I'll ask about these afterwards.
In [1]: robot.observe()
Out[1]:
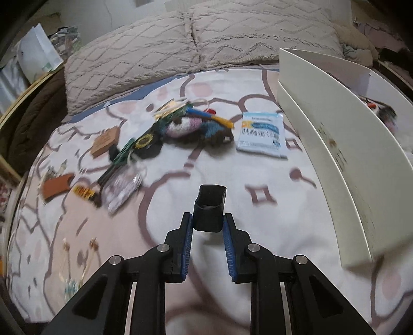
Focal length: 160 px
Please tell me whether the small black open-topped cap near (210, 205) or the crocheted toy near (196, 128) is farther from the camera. Looks like the crocheted toy.
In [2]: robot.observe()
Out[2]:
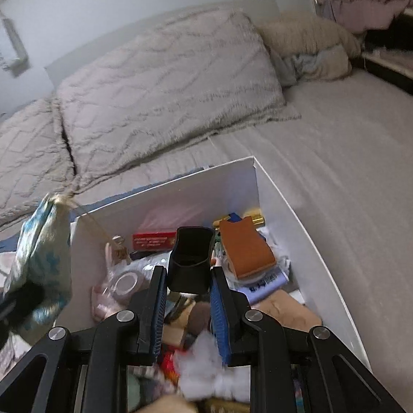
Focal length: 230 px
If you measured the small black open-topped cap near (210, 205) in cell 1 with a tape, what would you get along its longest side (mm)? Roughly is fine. Probably 36 mm.
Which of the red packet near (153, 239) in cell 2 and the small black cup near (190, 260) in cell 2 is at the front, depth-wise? It's the small black cup.
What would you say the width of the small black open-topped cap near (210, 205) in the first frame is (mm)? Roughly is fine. About 21 mm.
